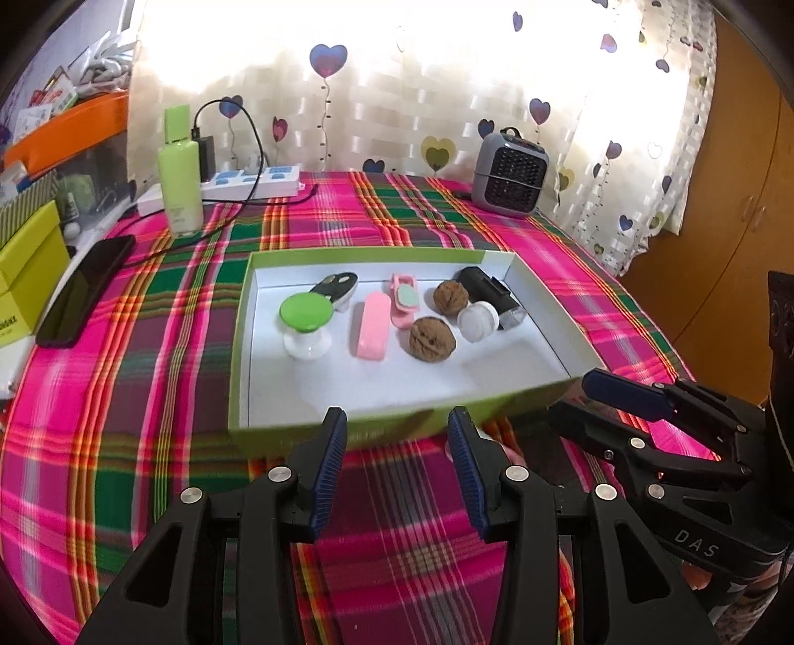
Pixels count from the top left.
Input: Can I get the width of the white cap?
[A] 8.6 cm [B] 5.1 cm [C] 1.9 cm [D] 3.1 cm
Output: D
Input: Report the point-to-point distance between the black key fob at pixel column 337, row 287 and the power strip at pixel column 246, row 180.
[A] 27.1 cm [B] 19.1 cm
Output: A
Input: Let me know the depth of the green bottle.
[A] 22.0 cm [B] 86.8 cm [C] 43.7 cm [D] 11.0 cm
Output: A
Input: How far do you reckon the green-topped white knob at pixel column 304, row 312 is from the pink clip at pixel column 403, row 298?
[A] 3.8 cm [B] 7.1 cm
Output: B
